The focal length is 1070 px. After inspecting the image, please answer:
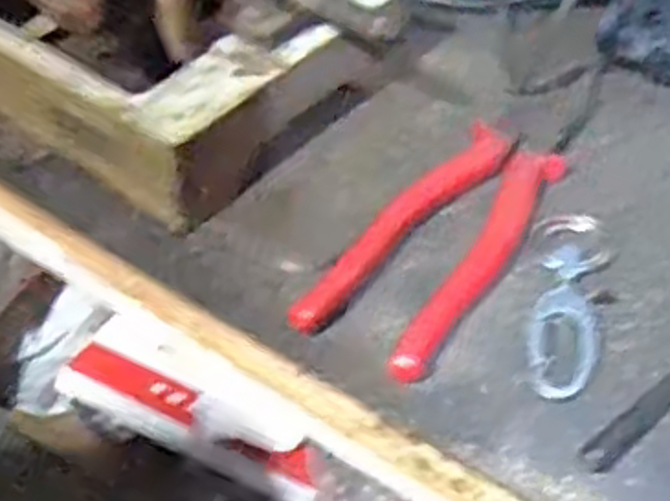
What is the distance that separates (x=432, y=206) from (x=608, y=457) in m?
0.12

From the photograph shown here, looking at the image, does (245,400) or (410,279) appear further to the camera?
(245,400)

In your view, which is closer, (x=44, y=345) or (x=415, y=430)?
(x=415, y=430)

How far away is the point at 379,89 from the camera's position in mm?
477

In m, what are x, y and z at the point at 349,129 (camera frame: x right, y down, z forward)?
(0.007, -0.051, 0.458)

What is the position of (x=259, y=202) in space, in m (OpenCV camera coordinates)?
(-0.029, -0.019, 0.427)

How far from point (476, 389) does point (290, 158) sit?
0.432 ft

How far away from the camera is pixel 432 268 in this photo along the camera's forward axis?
0.41m

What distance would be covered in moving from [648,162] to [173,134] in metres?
0.20

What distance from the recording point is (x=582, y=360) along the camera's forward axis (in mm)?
375

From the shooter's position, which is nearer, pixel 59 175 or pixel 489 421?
pixel 489 421

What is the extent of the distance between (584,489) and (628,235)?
0.12 meters

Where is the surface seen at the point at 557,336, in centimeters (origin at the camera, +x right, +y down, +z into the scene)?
(8.0, 3.1, 38.0)

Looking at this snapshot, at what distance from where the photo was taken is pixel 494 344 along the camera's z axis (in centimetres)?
38.0

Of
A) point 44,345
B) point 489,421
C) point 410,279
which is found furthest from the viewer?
point 44,345

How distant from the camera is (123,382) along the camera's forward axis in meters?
0.73

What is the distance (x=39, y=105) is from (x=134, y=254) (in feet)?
0.23

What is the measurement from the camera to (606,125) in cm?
45.9

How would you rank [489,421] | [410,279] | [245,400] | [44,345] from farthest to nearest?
[44,345] → [245,400] → [410,279] → [489,421]

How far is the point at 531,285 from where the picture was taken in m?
0.40

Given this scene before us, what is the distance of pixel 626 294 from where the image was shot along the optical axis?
401mm

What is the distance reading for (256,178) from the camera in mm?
437

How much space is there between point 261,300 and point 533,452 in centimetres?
11.5
